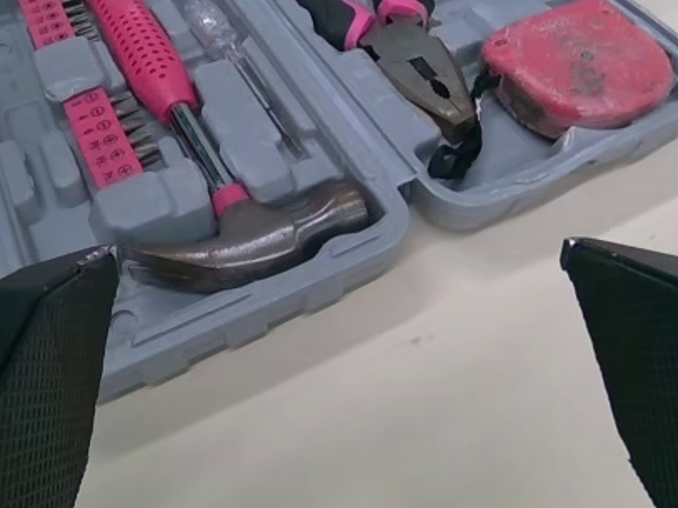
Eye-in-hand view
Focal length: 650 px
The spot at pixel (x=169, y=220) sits 20.4 centimeters from the camera.
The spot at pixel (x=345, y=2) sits 26.0 centimeters from the camera.
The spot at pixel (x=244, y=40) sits 25.6 centimeters from the camera.
